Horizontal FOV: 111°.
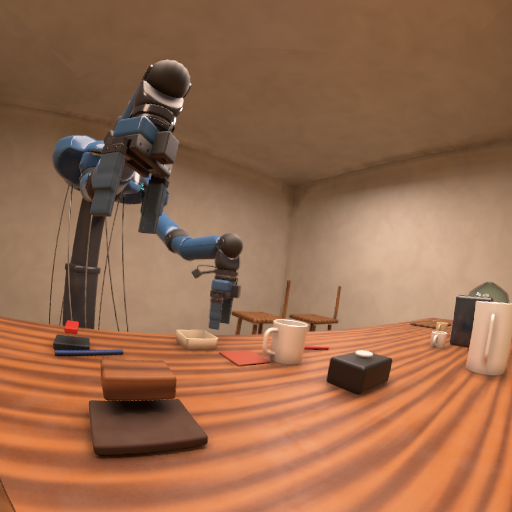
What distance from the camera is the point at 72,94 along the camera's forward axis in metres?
2.271

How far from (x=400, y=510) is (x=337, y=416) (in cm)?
21.4

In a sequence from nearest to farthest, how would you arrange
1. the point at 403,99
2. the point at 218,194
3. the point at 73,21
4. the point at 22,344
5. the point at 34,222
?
the point at 22,344
the point at 73,21
the point at 403,99
the point at 34,222
the point at 218,194

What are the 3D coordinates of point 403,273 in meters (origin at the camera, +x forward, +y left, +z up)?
(3.034, -1.893, -0.225)

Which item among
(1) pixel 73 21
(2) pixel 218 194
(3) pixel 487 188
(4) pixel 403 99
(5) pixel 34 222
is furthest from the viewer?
(2) pixel 218 194

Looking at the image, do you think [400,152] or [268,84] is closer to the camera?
[268,84]

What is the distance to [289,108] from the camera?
259.2 centimetres

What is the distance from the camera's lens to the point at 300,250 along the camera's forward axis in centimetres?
469.9

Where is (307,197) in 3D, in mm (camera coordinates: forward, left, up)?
(4736, -949, 1078)

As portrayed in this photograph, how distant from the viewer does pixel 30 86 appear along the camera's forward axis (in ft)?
6.273

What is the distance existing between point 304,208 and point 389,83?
302.1 centimetres

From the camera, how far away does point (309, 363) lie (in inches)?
24.82

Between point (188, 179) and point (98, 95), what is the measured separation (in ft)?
6.121

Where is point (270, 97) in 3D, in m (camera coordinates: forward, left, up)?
(2.437, -0.152, 1.665)

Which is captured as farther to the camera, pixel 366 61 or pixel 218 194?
pixel 218 194

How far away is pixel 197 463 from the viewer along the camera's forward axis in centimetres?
21.3

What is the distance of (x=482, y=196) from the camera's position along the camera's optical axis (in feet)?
7.288

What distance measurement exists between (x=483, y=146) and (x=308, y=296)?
3.521m

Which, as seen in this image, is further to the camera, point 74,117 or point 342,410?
point 74,117

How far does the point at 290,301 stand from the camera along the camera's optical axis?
15.449 feet

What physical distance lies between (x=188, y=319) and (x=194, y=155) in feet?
8.372

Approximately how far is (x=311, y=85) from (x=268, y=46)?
62.0 centimetres

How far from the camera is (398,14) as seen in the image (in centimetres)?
108.5
